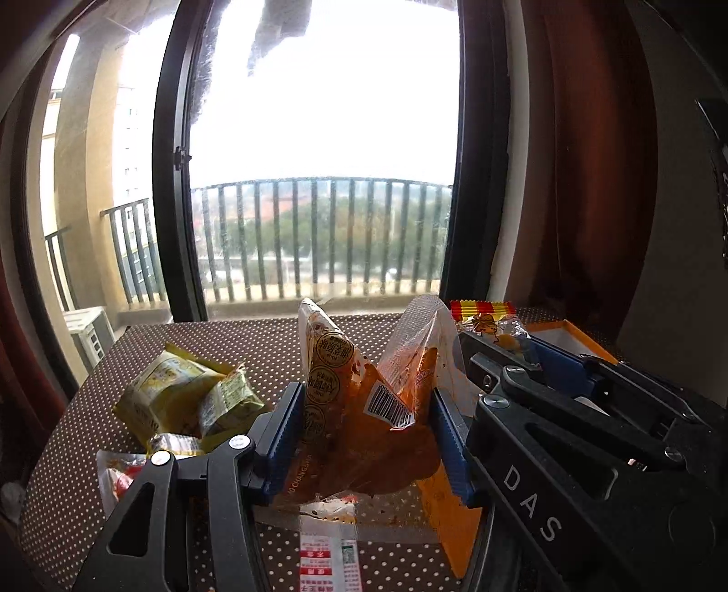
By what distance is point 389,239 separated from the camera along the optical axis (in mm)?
731

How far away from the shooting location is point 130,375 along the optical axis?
345 millimetres

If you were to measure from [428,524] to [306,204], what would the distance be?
2.210 feet

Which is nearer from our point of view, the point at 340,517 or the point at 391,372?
the point at 391,372

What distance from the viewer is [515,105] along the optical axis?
1.584 feet

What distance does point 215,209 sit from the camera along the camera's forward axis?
59.6 centimetres

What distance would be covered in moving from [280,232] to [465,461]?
69.3 cm

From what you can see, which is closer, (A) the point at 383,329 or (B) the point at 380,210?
(A) the point at 383,329

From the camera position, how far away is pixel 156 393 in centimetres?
23.7

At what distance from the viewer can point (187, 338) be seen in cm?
46.2

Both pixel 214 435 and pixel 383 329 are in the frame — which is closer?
pixel 214 435

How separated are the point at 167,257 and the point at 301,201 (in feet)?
1.20

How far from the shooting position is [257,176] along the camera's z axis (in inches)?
23.02

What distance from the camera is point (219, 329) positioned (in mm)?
495

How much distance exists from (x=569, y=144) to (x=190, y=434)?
843mm

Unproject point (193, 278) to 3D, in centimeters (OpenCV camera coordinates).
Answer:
(-45.4, -9.3, 62.7)

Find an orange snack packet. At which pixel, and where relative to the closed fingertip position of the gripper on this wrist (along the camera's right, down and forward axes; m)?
[360, 410], offset (-0.003, 0.003, -0.025)

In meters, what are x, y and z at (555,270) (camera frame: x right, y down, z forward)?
(0.475, -0.110, 0.596)
